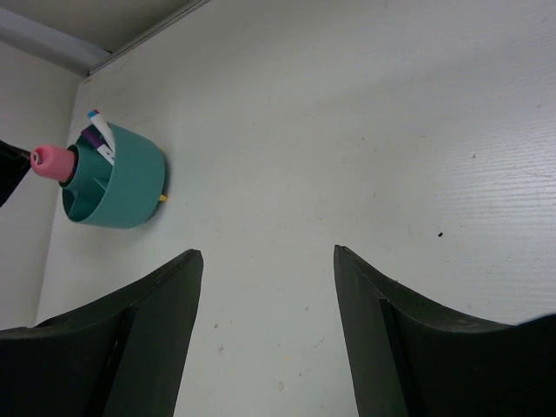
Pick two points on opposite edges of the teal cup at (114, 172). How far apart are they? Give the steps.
True size ≈ 13.4 cm
Edge pixels: (103, 226), (124, 129)
Size in pixels = √((124 − 103)² + (226 − 129)²) = 99 px
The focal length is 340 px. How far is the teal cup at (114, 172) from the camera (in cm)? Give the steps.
Depth = focal length × true size ÷ size in pixels = 340 × 13.4 ÷ 99 = 46.0 cm
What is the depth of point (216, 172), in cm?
45.7
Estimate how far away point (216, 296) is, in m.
0.42
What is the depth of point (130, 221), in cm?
48.2
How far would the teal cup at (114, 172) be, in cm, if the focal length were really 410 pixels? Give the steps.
Depth = focal length × true size ÷ size in pixels = 410 × 13.4 ÷ 99 = 55.5 cm
